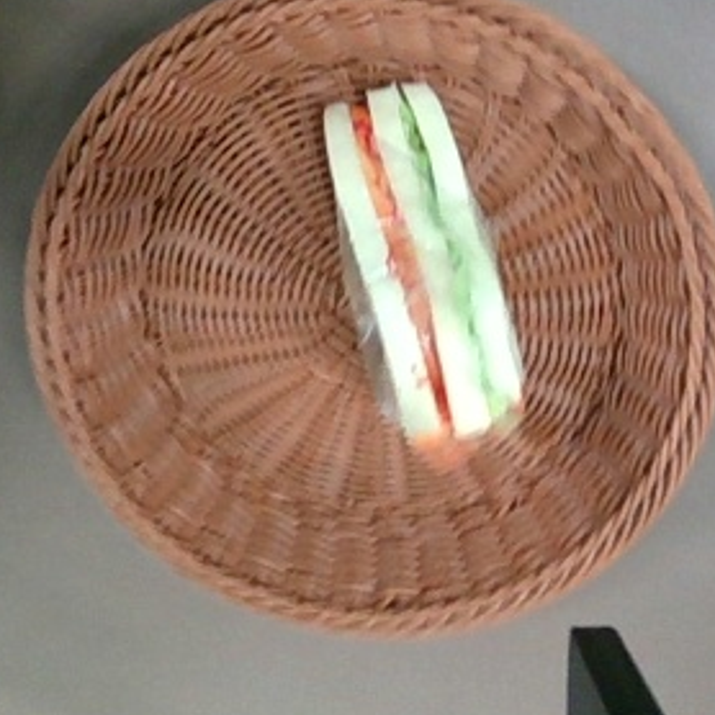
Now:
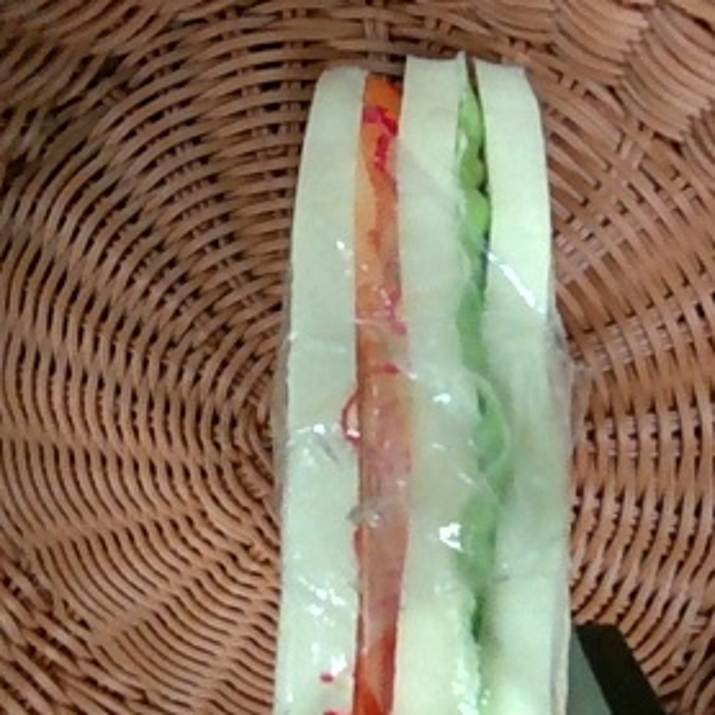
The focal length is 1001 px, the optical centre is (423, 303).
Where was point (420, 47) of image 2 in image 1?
[369, 83]
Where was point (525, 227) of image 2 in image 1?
[447, 160]
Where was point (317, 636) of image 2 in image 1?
[404, 353]
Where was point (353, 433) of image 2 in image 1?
[394, 270]
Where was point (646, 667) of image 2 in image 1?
[578, 392]
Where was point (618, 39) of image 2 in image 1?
[469, 55]
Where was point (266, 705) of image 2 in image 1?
[373, 481]
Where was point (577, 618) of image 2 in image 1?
[533, 372]
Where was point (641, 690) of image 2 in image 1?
on the gripper
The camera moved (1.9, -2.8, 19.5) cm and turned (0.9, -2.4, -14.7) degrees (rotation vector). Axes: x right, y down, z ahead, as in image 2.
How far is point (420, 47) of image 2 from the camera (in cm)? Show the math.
In image 1: (369, 83)
Lens distortion: small
Without the rotation = (369, 83) rotated by (-0.9, 2.4, 14.7) degrees = (466, 98)
Disparity in y = 98 - 47 = 51 px
Pixels from centre = 98 - 303 = -205 px
Depth = (focal length * move down - pixels from centre * move ahead) / disparity = (1001 * (-2.8) - (-205) * 19.5) / 51 = (-2802.8 - (-3997.5)) / 51 = 1194.7 / 51 = 23.4 cm
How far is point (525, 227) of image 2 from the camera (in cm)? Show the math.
In image 1: (447, 160)
Lens distortion: small
Without the rotation = (447, 160) rotated by (-0.9, 2.4, 14.7) degrees = (522, 192)
Disparity in y = 192 - 227 = -35 px
Pixels from centre = 192 - 303 = -111 px
Depth = (focal length * move down - pixels from centre * move ahead) / disparity = (1001 * (-2.8) - (-111) * 19.5) / (-35) = (-2802.8 - (-2164.5)) / (-35) = -638.3 / (-35) = 18.2 cm
